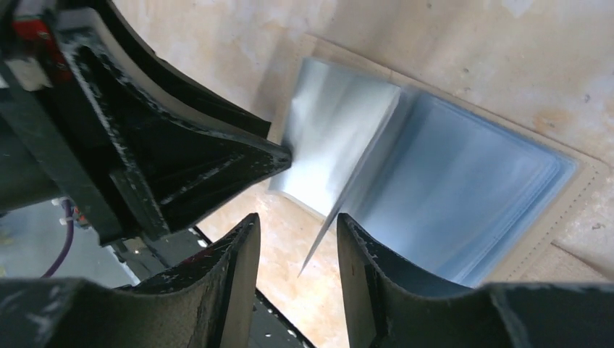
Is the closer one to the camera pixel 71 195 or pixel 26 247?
pixel 71 195

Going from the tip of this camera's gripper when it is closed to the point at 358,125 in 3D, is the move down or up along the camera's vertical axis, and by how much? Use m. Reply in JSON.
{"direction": "up", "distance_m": 0.049}

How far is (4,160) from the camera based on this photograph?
4.28 inches

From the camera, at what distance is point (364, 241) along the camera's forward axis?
10.5 cm

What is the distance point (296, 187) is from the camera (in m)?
0.210

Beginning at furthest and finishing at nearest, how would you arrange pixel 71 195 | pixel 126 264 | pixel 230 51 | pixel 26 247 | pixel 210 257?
pixel 26 247 > pixel 126 264 > pixel 230 51 > pixel 71 195 > pixel 210 257

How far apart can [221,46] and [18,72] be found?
5.82 inches

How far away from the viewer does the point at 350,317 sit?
0.108 m

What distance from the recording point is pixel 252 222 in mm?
126

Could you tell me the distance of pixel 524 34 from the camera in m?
0.133

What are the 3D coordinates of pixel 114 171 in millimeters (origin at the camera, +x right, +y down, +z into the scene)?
(-75, -2, 121)

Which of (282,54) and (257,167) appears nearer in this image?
(257,167)

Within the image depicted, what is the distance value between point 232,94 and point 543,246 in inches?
8.06

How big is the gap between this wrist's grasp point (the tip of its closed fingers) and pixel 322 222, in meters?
0.062

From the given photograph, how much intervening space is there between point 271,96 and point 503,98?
13.3 cm

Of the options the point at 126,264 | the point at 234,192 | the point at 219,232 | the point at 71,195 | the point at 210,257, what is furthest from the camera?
the point at 126,264

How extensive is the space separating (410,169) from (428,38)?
0.066 metres

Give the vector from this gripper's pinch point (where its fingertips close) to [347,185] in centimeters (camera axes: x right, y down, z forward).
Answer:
(2.8, -1.5, 3.9)

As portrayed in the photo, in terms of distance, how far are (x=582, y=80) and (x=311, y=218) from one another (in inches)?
6.10

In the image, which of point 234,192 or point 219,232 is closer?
point 234,192

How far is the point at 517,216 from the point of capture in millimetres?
147

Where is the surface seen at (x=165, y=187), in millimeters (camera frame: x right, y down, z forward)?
(-67, 5, 146)

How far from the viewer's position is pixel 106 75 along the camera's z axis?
104 mm

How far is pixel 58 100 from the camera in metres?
0.104

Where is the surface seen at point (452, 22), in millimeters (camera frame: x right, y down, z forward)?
(68, -72, 146)

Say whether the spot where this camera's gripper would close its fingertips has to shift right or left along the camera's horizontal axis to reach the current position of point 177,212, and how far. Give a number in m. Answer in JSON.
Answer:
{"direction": "left", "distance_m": 0.062}

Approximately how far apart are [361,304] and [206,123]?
0.098m
